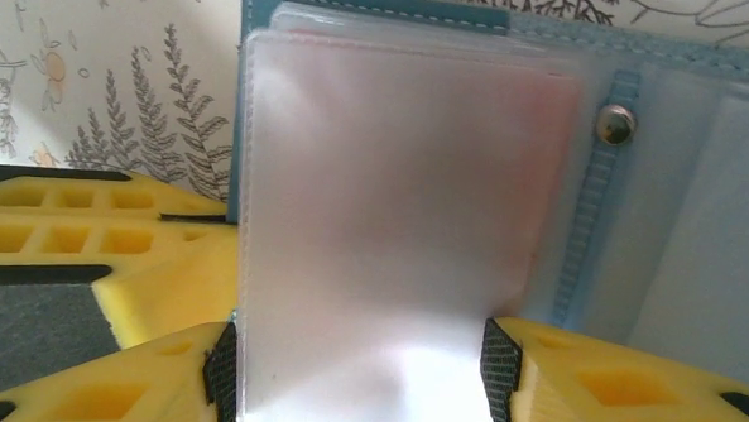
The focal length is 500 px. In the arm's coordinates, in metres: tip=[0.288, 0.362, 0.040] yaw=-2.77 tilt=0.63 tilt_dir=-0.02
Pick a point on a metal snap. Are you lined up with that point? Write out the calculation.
Metal snap: at (615, 125)
Spot straight below the gripper: (385, 322)
Offset right in the picture ≈ 0.038 m
Offset up in the picture ≈ 0.041 m
Picture right, in the arm's axes = (cos(yaw), sin(yaw)) = (cos(-2.77), sin(-2.77)) = (-0.932, -0.363)
Picture up, in the arm's axes = (-sin(yaw), cos(yaw)) = (0.363, -0.932)
Move = offset right · picture right + offset up · picture up = 0.038 · (-0.932, -0.363) + 0.041 · (0.363, -0.932) = (-0.021, -0.052) m
Target = tip + move = (0.288, 0.362) + (-0.021, -0.052) = (0.267, 0.310) m
Distance to move = √((-0.021)² + (-0.052)²) = 0.056 m
Lined up (within 0.02 m)? 0.056 ≥ 0.02, so no
